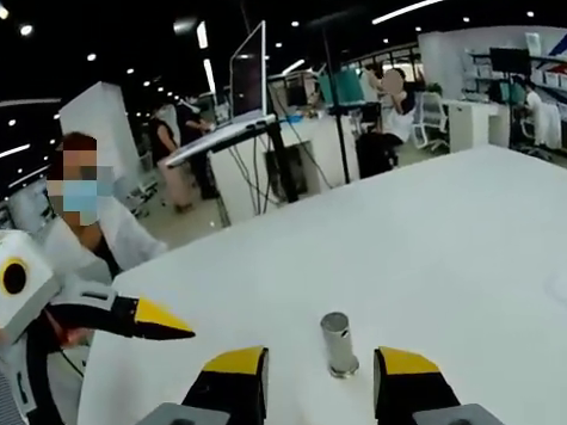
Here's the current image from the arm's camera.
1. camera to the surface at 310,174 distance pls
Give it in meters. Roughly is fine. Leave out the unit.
2.11
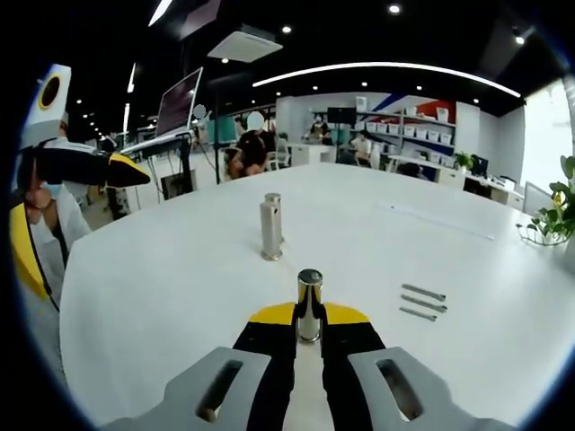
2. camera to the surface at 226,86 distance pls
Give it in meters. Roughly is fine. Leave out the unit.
1.42
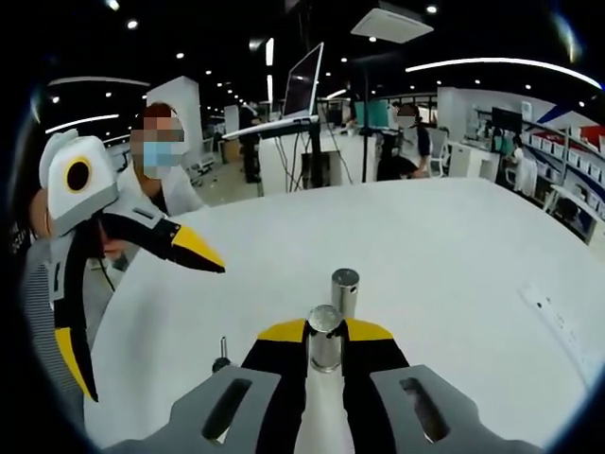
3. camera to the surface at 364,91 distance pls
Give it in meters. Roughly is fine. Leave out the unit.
1.35
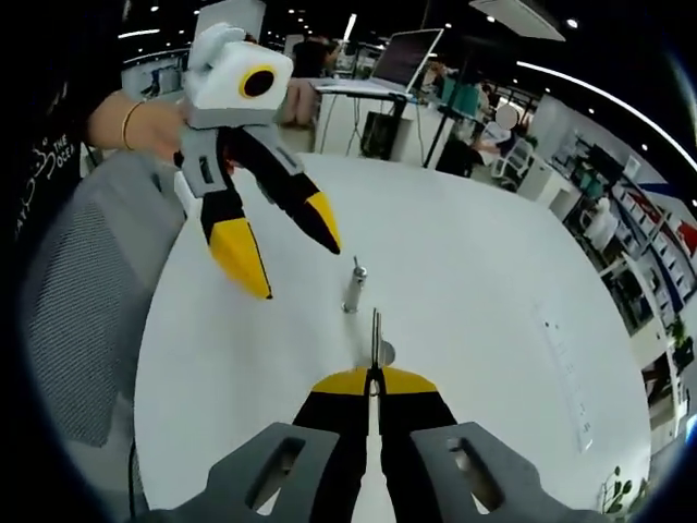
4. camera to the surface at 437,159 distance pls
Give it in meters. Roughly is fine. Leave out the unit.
2.02
